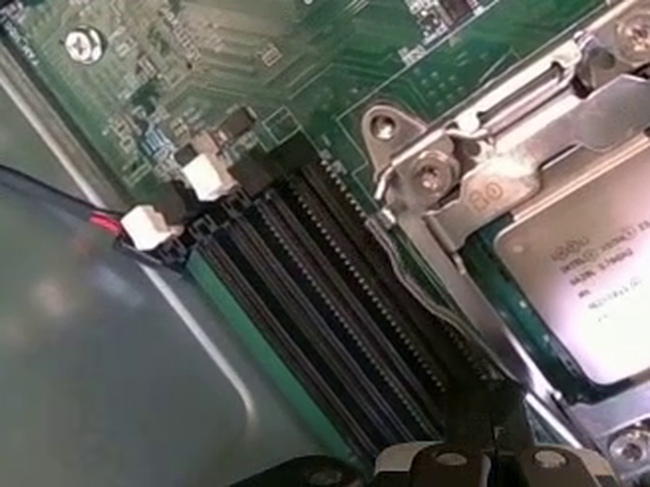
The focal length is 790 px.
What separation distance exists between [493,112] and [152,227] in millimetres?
74

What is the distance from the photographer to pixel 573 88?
0.133 metres

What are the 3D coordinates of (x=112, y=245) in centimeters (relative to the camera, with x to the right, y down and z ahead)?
(-4.7, 0.0, 18.2)

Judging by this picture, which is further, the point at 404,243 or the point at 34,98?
the point at 34,98

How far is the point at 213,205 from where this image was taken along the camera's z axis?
162mm

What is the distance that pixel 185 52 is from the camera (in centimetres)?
16.8

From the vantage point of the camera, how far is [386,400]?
0.591ft

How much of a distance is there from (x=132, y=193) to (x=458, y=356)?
0.084 m

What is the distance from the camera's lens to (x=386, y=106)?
154 millimetres

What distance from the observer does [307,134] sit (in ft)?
0.541

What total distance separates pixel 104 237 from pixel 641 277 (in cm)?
11.5

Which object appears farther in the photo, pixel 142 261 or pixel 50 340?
pixel 142 261

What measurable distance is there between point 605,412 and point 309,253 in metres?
0.070

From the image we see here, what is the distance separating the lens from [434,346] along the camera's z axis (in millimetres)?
171

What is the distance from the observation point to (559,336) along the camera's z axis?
0.151 meters

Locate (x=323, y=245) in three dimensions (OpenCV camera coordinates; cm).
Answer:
(0.0, 0.0, 17.0)

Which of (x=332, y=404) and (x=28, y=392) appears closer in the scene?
(x=28, y=392)

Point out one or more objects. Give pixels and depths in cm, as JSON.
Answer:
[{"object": "cpu", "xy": [645, 249], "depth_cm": 13.7}]
